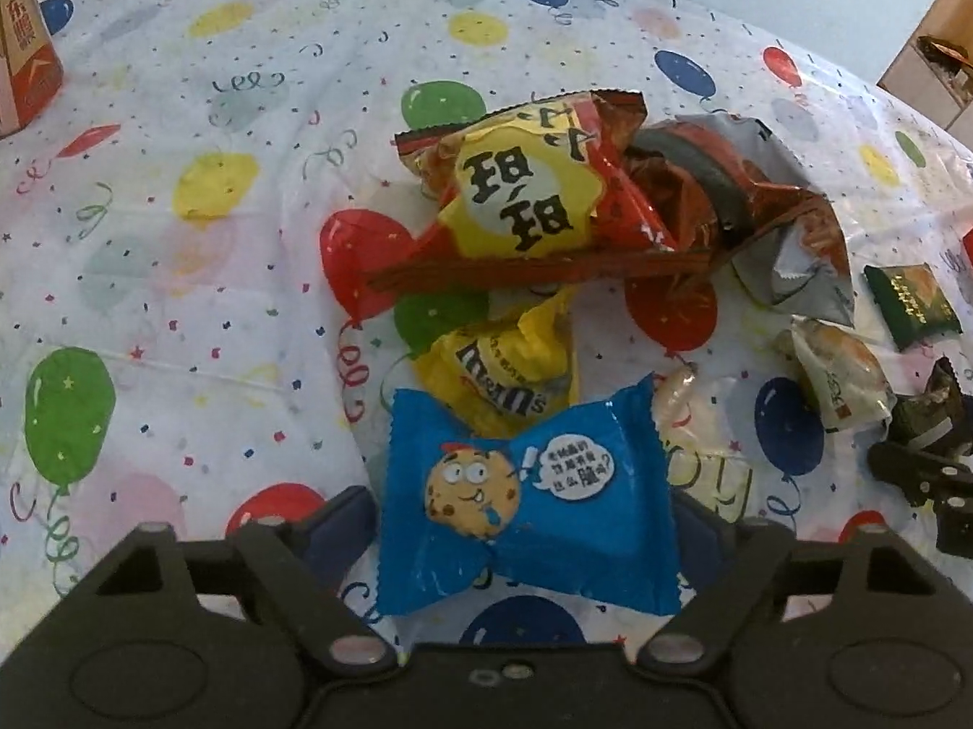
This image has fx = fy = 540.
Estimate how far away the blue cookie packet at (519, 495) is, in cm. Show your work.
Real size ≈ 7.4 cm
Opposite edges: (384, 495), (669, 496)
Size in pixels = sqrt((669 - 384)^2 + (496 - 495)^2) = 285 px
Distance = focal length * real size / size in pixels = 540 * 7.4 / 285 = 14.0 cm
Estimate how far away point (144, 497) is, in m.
0.14
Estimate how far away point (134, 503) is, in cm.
13.9
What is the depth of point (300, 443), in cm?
16.1
